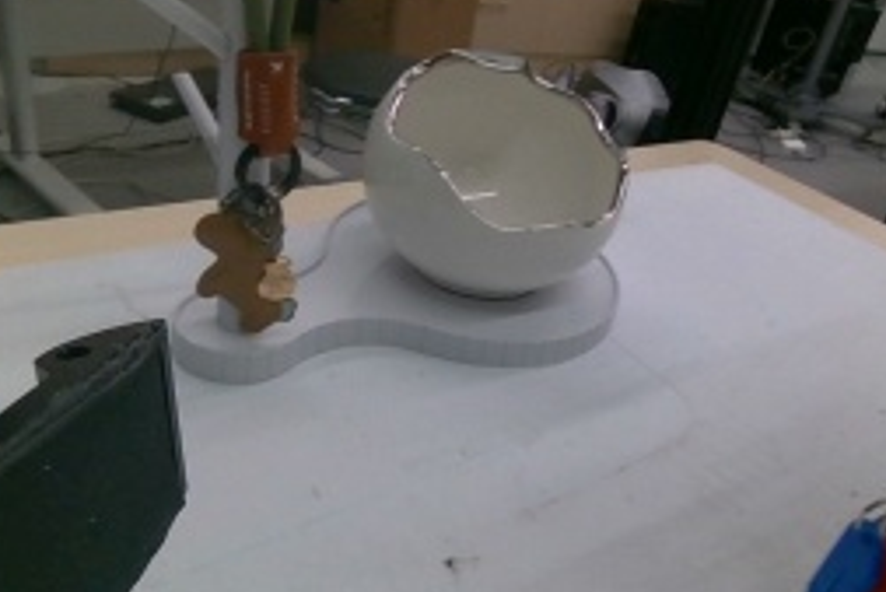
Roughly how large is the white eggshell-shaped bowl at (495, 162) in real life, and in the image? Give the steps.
Physical span ≈ 12.7 cm
Opposite edges: (375, 112), (601, 245)
Span in pixels = √((601 - 375)² + (245 - 112)²) = 262 px
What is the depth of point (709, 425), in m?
0.365
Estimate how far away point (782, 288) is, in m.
0.505
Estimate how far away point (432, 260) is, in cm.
37.2
